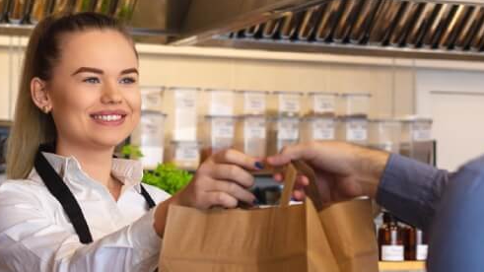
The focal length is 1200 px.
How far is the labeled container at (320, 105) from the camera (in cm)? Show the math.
Edge pixels: (307, 104), (336, 103)
True size ≈ 13.9 cm
Size in pixels = sqrt((336 - 307)^2 + (104 - 103)^2) = 29 px
Distance = focal length * true size / size in pixels = 1200 * 13.9 / 29 = 575.2 cm
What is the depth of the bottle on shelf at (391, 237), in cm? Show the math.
Edge pixels: (386, 213), (386, 262)
True size ≈ 18.0 cm
Size in pixels = 262 - 213 = 49 px
Distance = focal length * true size / size in pixels = 1200 * 18.0 / 49 = 440.8 cm
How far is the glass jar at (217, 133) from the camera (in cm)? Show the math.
Edge pixels: (218, 115), (218, 150)
True size ≈ 16.6 cm
Size in pixels = 150 - 115 = 35 px
Distance = focal length * true size / size in pixels = 1200 * 16.6 / 35 = 569.1 cm
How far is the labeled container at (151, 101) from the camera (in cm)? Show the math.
Edge pixels: (152, 86), (152, 112)
True size ≈ 11.5 cm
Size in pixels = 112 - 86 = 26 px
Distance = focal length * true size / size in pixels = 1200 * 11.5 / 26 = 530.8 cm
